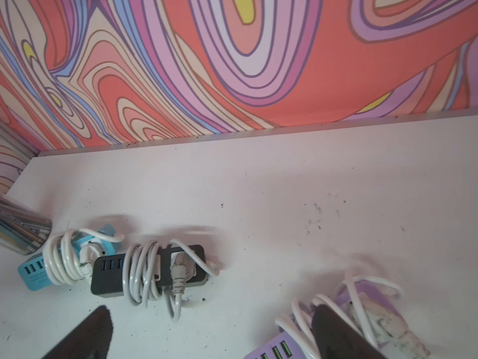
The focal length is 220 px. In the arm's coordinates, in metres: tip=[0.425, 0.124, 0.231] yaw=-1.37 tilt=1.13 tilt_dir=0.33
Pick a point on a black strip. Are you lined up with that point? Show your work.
Black strip: at (113, 279)
Spot straight below the gripper: (254, 347)
Error right in the image ≈ -0.186 m
Error up in the image ≈ 0.076 m
Image right, in the arm's axes = (cos(yaw), sin(yaw)) = (cos(-1.37), sin(-1.37)) = (0.199, -0.980)
Image up, in the arm's axes = (-sin(yaw), cos(yaw)) = (0.980, 0.199)
Move = error right · image right + error up · image up = -0.186 · (0.199, -0.980) + 0.076 · (0.980, 0.199) = (0.037, 0.197) m
New position = tip + move = (0.425, 0.124) + (0.037, 0.197) = (0.462, 0.321) m
Distance to move = √(0.037² + 0.197²) = 0.200 m
Lined up (within 0.02 m)? 0.200 ≥ 0.02, so no
